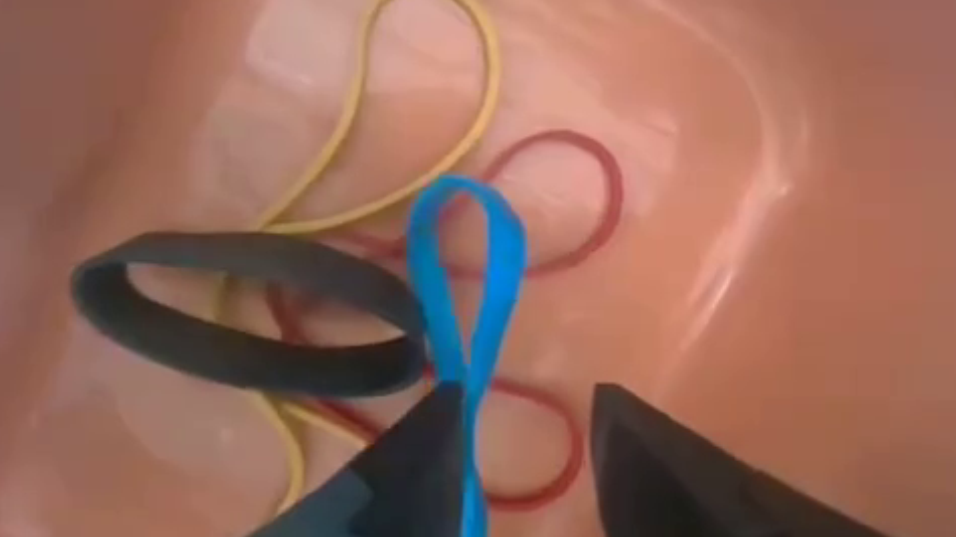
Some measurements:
<question>Measure the sideways offset of the bin at pixel (x=836, y=186) from the jaws. Answer in cm. A rough figure will do. Count right as positive.</question>
<answer>+6</answer>
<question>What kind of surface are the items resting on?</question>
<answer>They are resting on the smooth, shiny, orange-tan inside of a container.</answer>
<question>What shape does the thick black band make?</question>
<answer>A flattened oval loop</answer>
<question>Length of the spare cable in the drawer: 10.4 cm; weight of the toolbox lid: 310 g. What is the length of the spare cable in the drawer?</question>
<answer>The spare cable in the drawer is 10.4 cm long.</answer>
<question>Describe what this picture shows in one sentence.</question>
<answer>Several stretchy-looking bands in black, blue, yellow and red lie in an orange-tan container, with dark gripper fingers reaching in from the bottom edge.</answer>
